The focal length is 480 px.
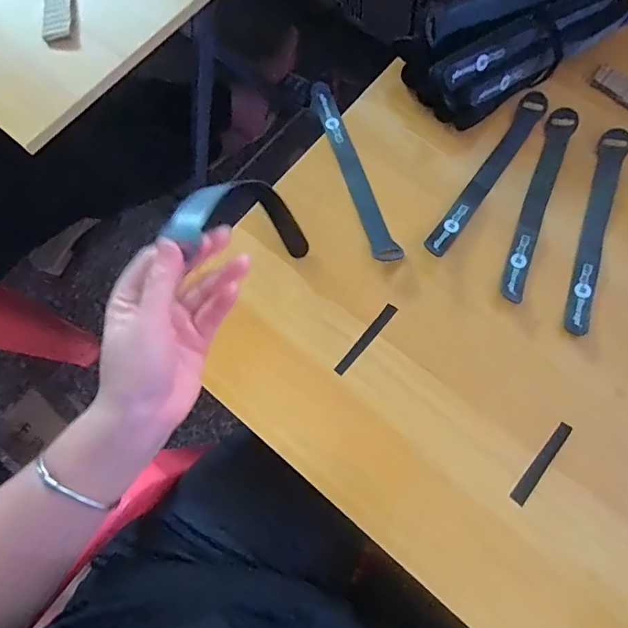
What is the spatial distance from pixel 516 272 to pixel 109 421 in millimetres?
327

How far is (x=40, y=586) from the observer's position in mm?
304

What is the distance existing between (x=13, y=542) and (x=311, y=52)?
988 millimetres

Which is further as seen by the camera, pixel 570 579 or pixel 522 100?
pixel 522 100

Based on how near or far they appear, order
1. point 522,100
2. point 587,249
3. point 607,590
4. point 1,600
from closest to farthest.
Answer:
1. point 1,600
2. point 607,590
3. point 587,249
4. point 522,100

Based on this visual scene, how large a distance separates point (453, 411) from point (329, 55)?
88.9 cm

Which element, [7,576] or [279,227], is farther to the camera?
[279,227]

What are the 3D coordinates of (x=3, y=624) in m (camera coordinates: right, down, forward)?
(-0.175, 0.176, 0.293)

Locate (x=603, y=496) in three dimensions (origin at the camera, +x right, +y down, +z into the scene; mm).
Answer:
(223, 139, 364)

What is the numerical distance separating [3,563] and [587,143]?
54.4 centimetres

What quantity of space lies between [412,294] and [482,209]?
4.12 inches

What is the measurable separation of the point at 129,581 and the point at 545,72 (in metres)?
0.574

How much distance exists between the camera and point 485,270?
0.408m

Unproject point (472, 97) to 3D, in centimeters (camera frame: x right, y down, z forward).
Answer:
(14.3, -19.5, 41.9)

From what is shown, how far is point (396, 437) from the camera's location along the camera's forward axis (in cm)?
38.8

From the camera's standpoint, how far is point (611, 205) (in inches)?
16.43

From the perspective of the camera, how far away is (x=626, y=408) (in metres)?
0.373

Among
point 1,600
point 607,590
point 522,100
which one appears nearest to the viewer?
point 1,600

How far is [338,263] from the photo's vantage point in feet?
1.397

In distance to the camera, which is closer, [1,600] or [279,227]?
[1,600]

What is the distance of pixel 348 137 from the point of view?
45.9 cm

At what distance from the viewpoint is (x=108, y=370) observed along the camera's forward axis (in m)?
0.296

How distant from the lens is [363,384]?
398 mm
